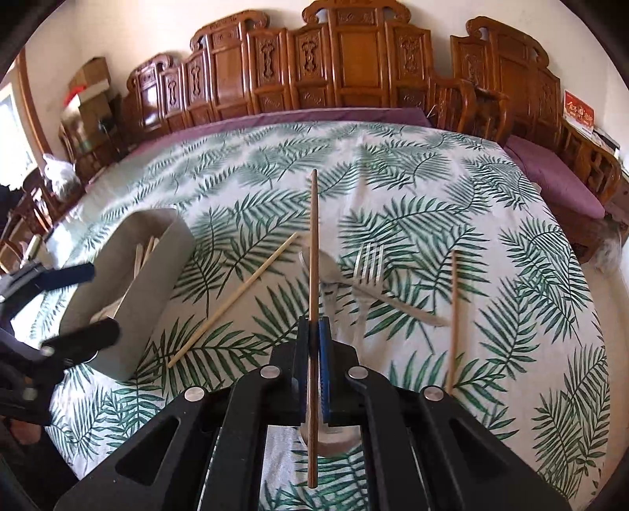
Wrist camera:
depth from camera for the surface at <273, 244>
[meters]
0.267m

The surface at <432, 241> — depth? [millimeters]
242mm

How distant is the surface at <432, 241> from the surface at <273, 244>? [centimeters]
17.7cm

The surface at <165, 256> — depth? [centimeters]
22.6cm

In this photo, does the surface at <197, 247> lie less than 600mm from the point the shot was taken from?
yep

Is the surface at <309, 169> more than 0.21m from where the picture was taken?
yep

